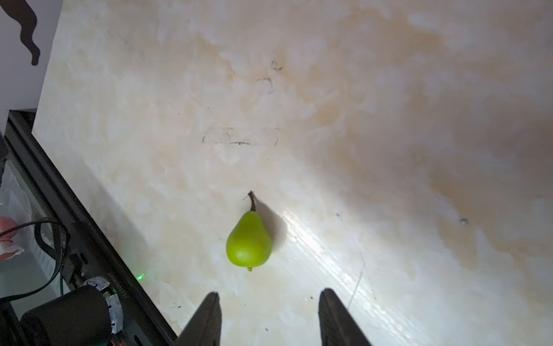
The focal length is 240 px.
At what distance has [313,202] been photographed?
0.167 meters

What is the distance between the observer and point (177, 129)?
213mm

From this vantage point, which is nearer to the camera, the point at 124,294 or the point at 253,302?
the point at 253,302

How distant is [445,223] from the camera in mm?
137

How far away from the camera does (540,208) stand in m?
0.120

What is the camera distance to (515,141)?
4.79 inches

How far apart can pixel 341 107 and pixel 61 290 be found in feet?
1.243

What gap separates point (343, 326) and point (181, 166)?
0.182m

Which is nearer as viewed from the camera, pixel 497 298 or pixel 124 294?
pixel 497 298

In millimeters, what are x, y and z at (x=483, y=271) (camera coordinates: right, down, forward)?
(109, 48, 132)

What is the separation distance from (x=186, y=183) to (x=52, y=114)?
0.236 metres

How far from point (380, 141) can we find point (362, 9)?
0.246 feet

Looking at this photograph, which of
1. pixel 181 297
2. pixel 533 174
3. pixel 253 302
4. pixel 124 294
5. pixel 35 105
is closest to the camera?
pixel 533 174

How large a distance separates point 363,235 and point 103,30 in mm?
310

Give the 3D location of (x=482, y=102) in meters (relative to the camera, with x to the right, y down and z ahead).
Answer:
(0.105, -0.034, 0.126)

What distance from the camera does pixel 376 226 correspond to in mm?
151

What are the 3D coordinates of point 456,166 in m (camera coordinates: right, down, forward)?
(0.096, -0.003, 0.132)

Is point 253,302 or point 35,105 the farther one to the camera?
point 35,105

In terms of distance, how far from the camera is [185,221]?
0.218 metres

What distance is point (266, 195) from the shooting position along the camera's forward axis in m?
0.182

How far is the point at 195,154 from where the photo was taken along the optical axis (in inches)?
8.14

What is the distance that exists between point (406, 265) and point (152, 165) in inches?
8.68

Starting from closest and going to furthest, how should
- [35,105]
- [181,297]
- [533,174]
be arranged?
[533,174] → [181,297] → [35,105]
